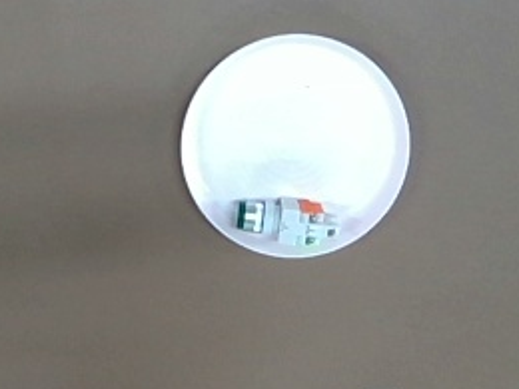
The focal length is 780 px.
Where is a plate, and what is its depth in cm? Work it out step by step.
Location: (298, 116)
Endpoints: (182, 145), (410, 145)
Apparent span = 410 − 182 = 228 px
Physical span ≈ 18.4 cm
Distance = focal length × physical span / apparent span = 780 × 18.4 / 228 = 62.9 cm
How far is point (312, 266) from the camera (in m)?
0.659
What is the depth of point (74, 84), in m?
0.641
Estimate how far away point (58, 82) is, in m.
0.641
